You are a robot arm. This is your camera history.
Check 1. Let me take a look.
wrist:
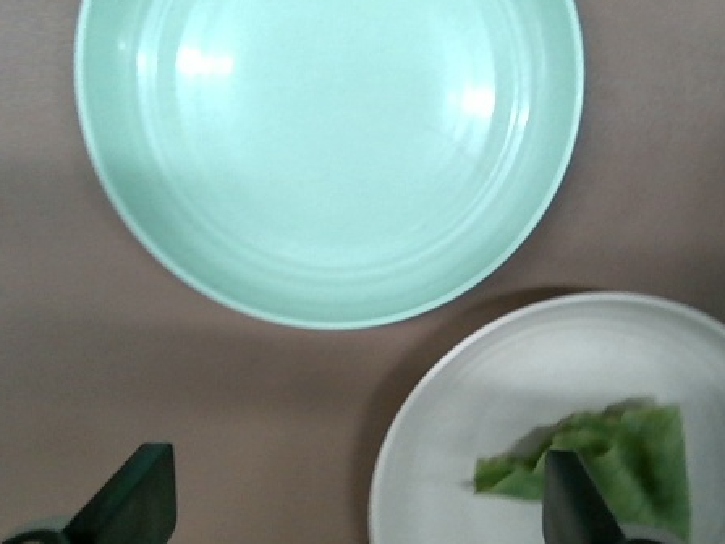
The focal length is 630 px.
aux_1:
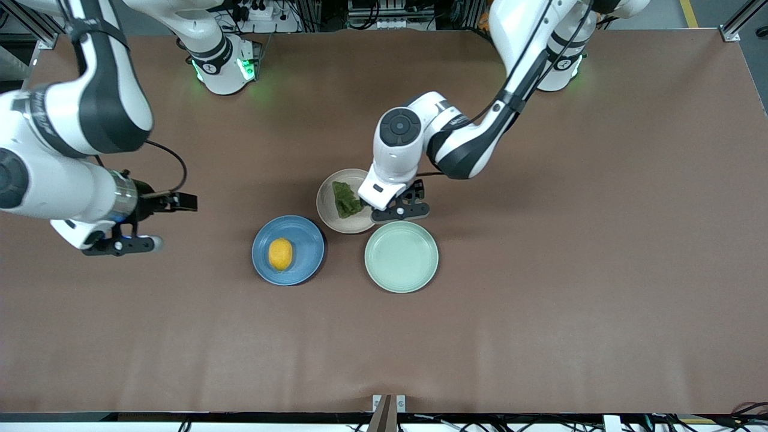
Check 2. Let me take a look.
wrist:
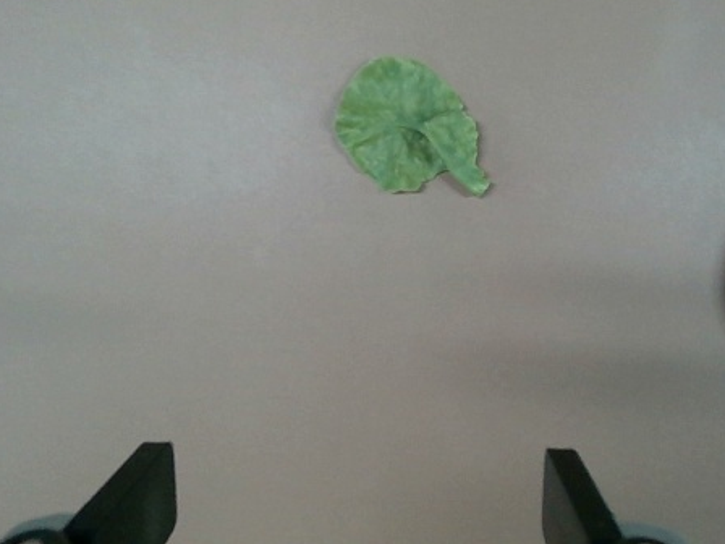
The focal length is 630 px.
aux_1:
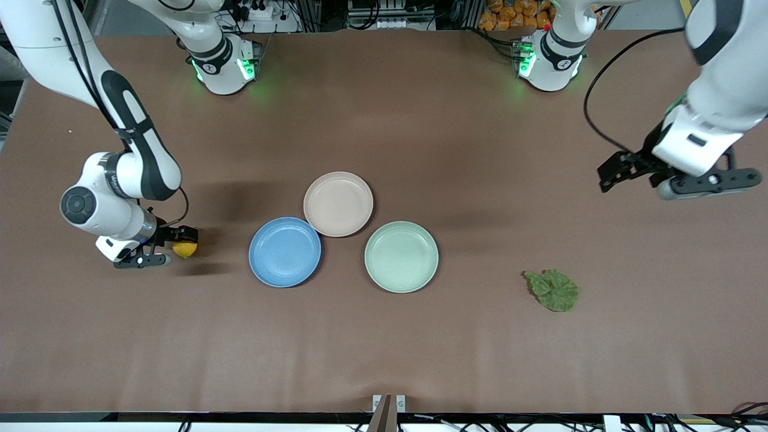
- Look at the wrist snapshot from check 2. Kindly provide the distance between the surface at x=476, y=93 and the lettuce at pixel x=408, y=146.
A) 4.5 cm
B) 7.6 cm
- B) 7.6 cm
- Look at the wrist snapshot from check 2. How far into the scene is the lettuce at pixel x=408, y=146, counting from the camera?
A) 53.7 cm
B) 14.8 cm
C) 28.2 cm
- A) 53.7 cm
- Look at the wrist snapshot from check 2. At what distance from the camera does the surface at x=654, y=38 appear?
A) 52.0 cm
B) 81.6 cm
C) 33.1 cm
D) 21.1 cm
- A) 52.0 cm
